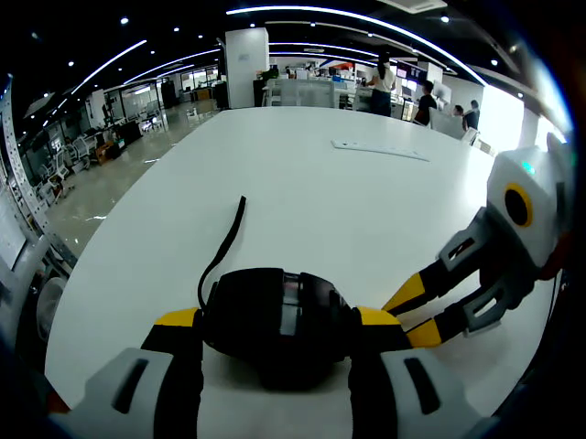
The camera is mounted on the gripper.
Q1. Compared with pixel (416, 223), is pixel (209, 256) closer to the camera?
A1. yes

Q2. Find the distance between pixel (189, 148) and the camera. Report lengths in inches.
A2. around 18 in

Q3. Find the depth of pixel (201, 222). Report lengths in inches.
A3. around 10 in

Q4. Range to pixel (290, 58)? Report lengths in inches.
A4. around 177 in

Q5. Which object lies further away from the lens, pixel (390, 136) or pixel (251, 114)?
A5. pixel (251, 114)

Q6. Please estimate how far pixel (251, 114) lies from pixel (290, 58). Report lengths in inches.
A6. around 239 in

Q7. Tell me the distance between pixel (390, 136) and pixel (201, 222). Report lengths in inches.
A7. around 26 in

